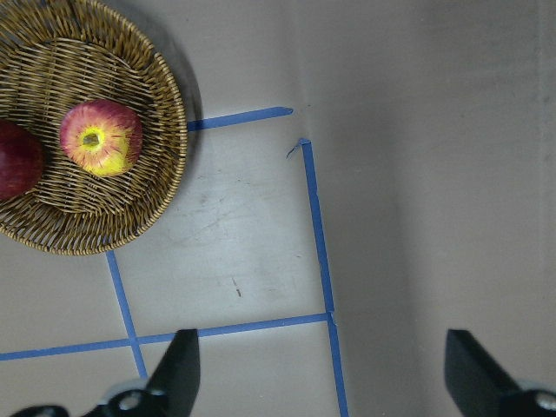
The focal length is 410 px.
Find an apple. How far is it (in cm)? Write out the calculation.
Pixel: (101, 130)
Edge pixels: (101, 99), (101, 176)
Size in pixels = 176 − 99 = 77 px
Actual size ≈ 6.8 cm
Depth = focal length × actual size / size in pixels = 410 × 6.8 / 77 = 36.2 cm
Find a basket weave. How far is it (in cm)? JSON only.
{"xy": [70, 52], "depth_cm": 39.7}
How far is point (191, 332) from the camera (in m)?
0.136
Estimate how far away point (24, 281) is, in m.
0.468
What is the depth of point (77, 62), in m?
0.397
